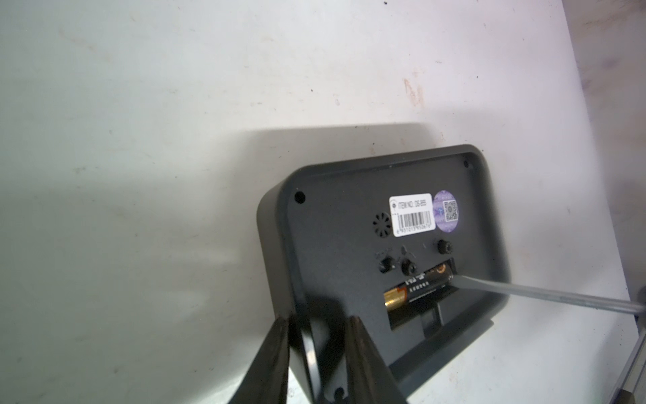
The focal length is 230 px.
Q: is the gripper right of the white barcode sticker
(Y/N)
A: N
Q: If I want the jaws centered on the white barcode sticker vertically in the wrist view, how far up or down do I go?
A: 2.9 centimetres up
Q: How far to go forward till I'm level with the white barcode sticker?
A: 4.5 centimetres
